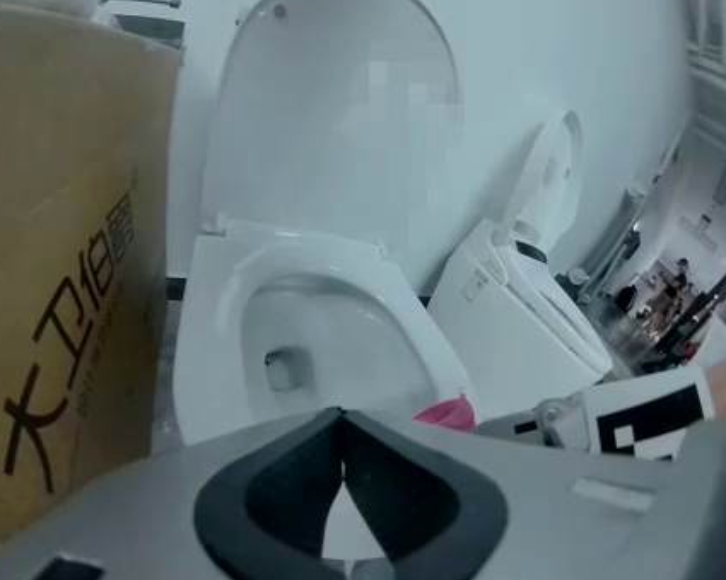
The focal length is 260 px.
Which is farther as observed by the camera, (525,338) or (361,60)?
(525,338)

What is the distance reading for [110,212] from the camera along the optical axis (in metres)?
0.213

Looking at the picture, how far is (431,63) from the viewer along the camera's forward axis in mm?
322

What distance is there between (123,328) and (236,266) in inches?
7.93

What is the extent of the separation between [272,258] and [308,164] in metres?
0.152

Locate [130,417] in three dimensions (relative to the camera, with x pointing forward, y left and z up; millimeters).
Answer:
(290, 361, -208)

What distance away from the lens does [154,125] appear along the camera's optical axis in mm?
299

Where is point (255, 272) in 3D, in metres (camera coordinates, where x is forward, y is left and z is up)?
(0.326, 0.144, 0.024)

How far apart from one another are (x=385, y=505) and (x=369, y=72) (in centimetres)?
44.5

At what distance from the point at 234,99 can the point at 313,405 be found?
0.520m

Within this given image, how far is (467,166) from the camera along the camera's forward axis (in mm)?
787

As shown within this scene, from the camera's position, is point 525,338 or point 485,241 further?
point 485,241

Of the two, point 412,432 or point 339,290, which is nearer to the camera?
point 412,432

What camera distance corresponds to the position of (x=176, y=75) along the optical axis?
32.4 cm

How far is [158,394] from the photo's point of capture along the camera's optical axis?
482 millimetres

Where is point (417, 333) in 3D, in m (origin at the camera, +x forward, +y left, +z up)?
(0.409, -0.087, -0.069)

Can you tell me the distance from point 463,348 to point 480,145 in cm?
70.1

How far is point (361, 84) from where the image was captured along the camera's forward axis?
12.14 inches

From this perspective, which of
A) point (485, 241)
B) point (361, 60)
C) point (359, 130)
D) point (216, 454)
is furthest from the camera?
point (485, 241)

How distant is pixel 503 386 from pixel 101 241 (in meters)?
1.035

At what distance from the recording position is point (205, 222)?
13.30 inches

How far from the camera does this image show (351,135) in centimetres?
35.4

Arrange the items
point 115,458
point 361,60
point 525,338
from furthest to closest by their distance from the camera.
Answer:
point 525,338 → point 361,60 → point 115,458
